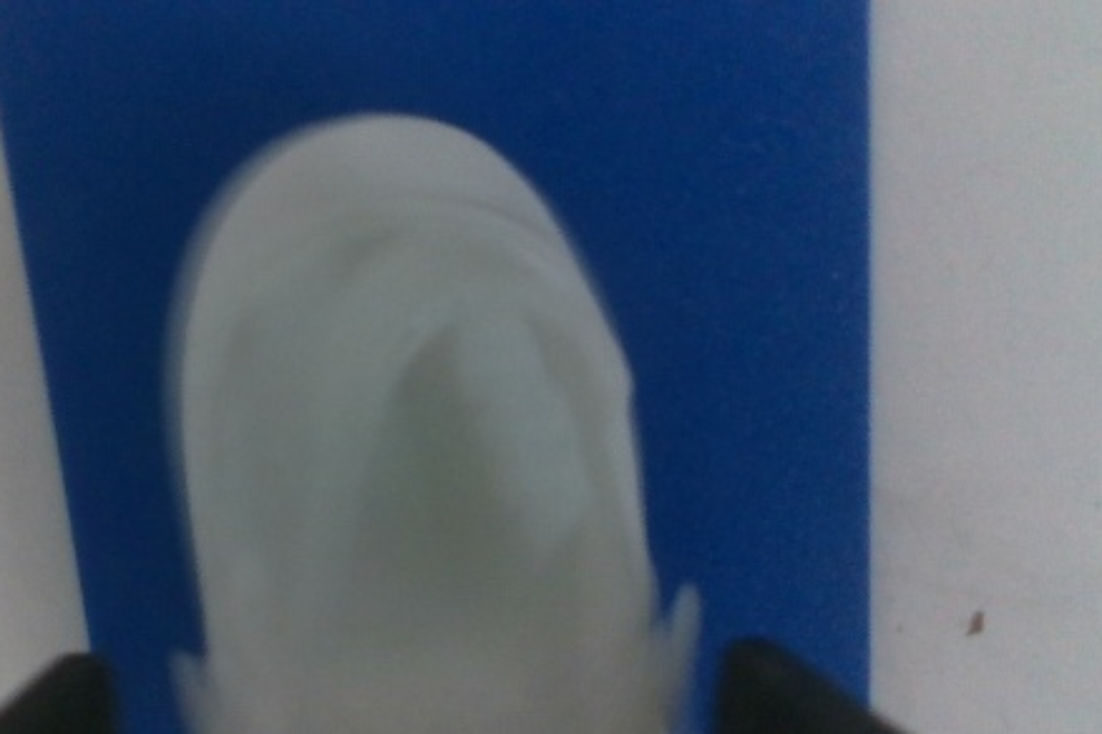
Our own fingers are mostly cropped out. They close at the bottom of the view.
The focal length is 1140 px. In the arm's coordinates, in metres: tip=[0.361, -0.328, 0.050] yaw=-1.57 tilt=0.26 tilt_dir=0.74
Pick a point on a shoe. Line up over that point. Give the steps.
Shoe: pixel (423, 476)
Where the gripper would land: (445, 650)
Gap right in the image ≈ -0.002 m
Gap up in the image ≈ 0.022 m
Image right, in the arm's axes = (cos(yaw), sin(yaw)) = (cos(-1.57), sin(-1.57)) = (0.001, -1.000)
Image up, in the arm's axes = (-sin(yaw), cos(yaw)) = (1.000, 0.001)
Move = gap right × image right + gap up × image up = -0.002 × (0.001, -1.000) + 0.022 × (1.000, 0.001) = (0.022, 0.002) m
Target = tip + move = (0.361, -0.328) + (0.022, 0.002) = (0.383, -0.326) m
Distance to move = √(0.022² + 0.002²) = 0.022 m
Lined up to begin with (within 0.02 m)? 0.022 ≥ 0.02, so no
